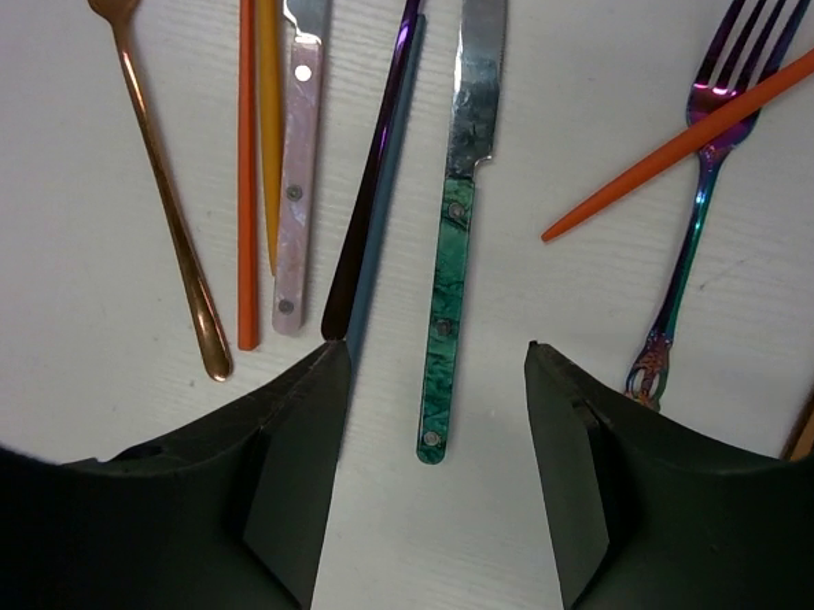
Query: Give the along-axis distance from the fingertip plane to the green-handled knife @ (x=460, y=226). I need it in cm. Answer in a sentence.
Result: The green-handled knife @ (x=460, y=226) lies ahead of the gripper tips, along the gripper axis, by 7.1 cm.
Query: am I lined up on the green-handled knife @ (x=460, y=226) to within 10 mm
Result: No
